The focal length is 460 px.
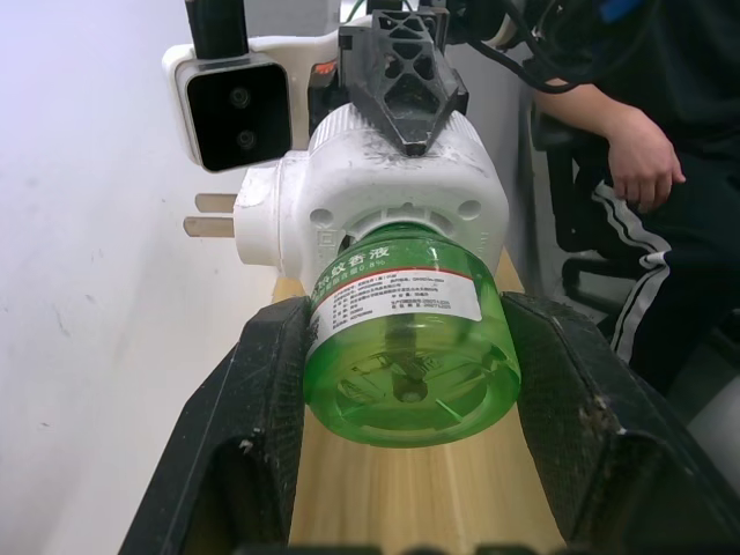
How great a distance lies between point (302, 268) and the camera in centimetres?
11.9

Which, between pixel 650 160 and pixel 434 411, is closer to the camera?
pixel 434 411

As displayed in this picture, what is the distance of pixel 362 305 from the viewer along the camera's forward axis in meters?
0.086

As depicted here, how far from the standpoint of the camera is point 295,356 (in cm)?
7.7

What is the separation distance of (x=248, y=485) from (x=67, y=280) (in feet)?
0.887

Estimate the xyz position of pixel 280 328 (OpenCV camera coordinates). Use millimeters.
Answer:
(-15, 9, 77)

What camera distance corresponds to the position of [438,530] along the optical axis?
302 mm

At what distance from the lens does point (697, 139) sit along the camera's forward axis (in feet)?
2.714

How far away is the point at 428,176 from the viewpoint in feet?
0.322

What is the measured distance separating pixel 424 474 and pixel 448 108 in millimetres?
299

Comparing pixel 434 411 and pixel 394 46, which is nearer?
pixel 434 411

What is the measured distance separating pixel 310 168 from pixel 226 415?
0.213 feet

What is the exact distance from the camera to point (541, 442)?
0.077 m

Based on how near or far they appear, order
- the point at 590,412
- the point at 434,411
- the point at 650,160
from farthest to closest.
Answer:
1. the point at 650,160
2. the point at 434,411
3. the point at 590,412

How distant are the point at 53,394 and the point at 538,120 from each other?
0.898 m

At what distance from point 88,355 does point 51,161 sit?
12.3cm

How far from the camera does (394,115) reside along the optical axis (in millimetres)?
104

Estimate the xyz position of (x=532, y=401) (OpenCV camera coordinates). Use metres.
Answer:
(0.029, 0.022, 0.080)

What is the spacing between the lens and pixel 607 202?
0.866 meters

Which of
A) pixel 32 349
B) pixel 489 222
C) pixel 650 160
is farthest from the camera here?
pixel 650 160

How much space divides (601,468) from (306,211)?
75mm

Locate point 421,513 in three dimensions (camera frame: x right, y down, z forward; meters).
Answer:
(0.036, 0.165, 0.316)
